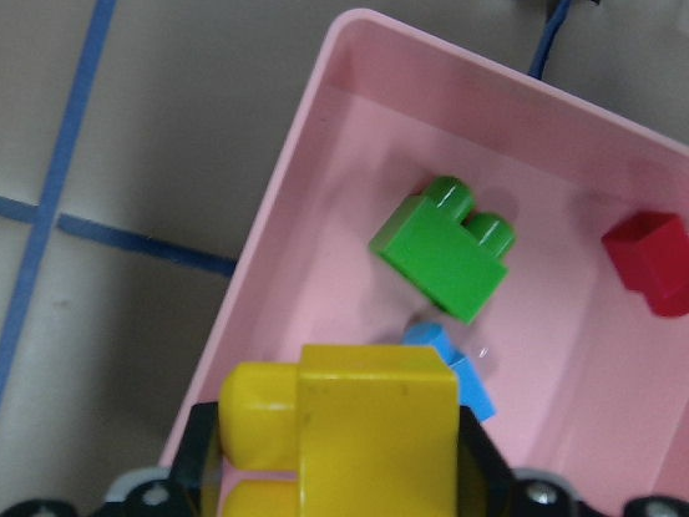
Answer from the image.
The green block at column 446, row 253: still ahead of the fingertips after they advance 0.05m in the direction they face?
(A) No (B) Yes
B
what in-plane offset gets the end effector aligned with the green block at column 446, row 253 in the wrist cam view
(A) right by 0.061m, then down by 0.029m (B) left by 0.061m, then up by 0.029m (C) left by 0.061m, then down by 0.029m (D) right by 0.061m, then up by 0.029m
D
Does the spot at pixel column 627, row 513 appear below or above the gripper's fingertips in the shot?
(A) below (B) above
A
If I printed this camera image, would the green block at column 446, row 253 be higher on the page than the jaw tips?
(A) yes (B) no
A
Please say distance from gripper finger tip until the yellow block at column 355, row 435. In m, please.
0.024m
